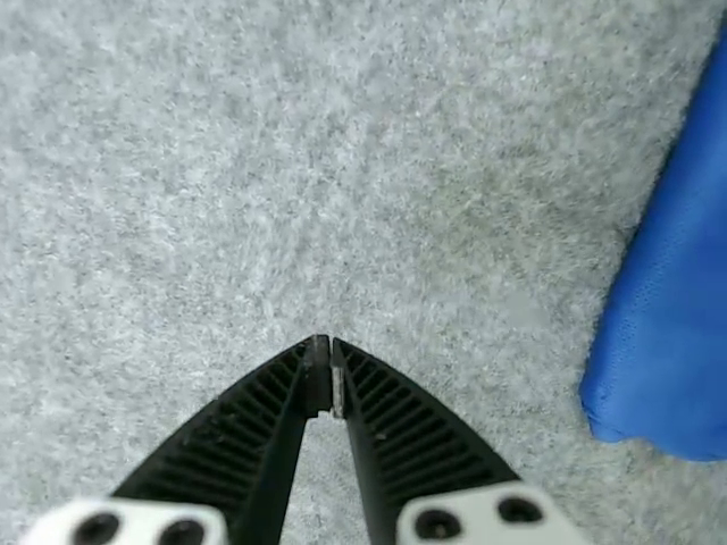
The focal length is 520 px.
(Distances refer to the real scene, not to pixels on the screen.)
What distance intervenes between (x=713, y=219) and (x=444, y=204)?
74 mm

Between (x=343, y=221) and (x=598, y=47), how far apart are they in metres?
0.088

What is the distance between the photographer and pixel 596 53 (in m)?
0.147

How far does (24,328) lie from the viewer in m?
0.176

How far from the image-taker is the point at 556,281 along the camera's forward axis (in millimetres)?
168

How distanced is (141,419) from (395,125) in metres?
0.135

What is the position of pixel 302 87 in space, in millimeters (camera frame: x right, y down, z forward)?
(-14, -52, 151)

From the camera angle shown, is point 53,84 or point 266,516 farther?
point 53,84

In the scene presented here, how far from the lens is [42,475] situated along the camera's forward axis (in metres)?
0.196

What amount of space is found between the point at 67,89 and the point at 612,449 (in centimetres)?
21.6

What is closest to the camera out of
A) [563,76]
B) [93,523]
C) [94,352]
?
[93,523]

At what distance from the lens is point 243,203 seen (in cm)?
16.2

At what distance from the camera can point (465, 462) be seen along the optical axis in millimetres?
87

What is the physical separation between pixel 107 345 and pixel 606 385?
167 millimetres

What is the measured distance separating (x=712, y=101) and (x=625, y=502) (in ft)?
0.474

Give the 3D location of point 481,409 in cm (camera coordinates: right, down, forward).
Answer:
(4.6, 5.0, 18.4)

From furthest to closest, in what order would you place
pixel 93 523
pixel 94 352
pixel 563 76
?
pixel 94 352 → pixel 563 76 → pixel 93 523

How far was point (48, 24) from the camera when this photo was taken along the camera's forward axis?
0.146 metres

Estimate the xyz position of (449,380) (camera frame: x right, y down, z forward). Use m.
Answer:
(0.035, 0.040, 0.180)

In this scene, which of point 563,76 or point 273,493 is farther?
point 563,76

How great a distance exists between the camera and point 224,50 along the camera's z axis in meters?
0.148

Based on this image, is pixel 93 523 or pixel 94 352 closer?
pixel 93 523

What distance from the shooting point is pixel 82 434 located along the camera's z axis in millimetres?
189
